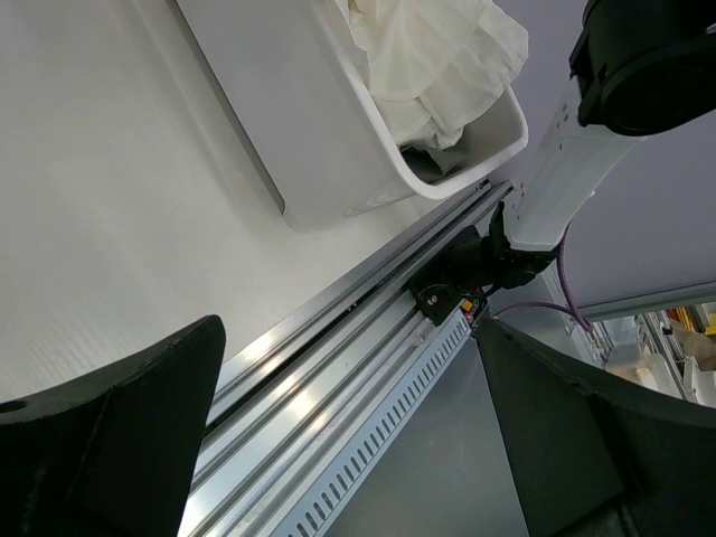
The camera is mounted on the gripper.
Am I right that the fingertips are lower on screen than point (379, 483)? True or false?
false

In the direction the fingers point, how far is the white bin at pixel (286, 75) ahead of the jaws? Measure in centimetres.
24.7

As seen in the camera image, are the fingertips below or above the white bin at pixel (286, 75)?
below

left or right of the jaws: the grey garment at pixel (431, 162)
right

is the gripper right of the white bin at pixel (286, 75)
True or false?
true

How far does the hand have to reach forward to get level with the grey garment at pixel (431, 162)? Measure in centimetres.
25.4

